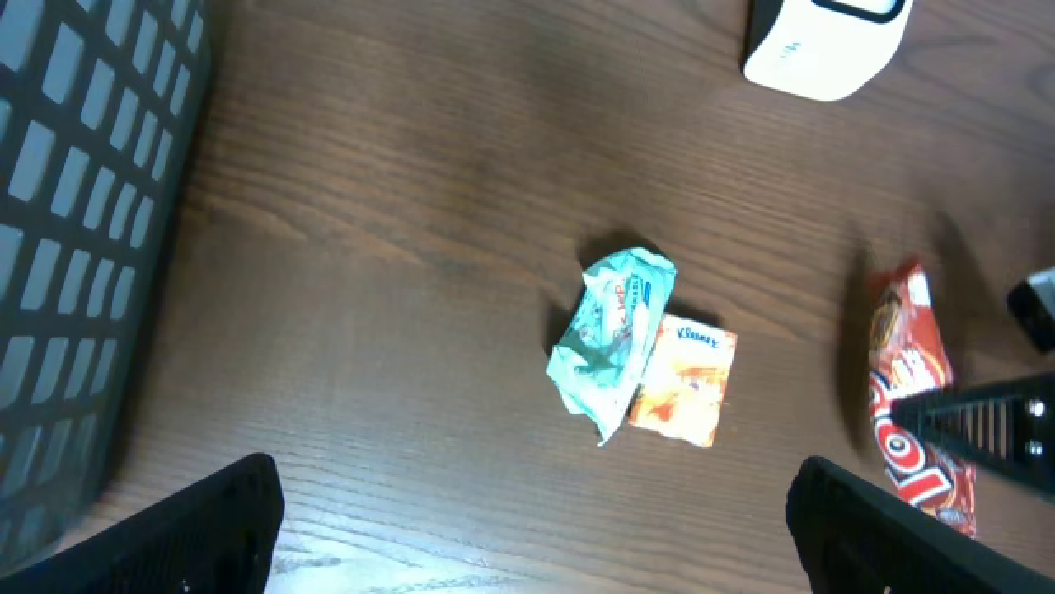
Which way should the white barcode scanner slide to reach the nearer side edge of the photo, left or right? right
Wiping the photo from its left edge toward its right edge, which gets reached sooner, the teal packet at (x=595, y=370) or the red wrapper? the teal packet
If something were placed exactly halfway between the teal packet at (x=595, y=370) and the white barcode scanner, would it appear to the left of the teal packet at (x=595, y=370)? no
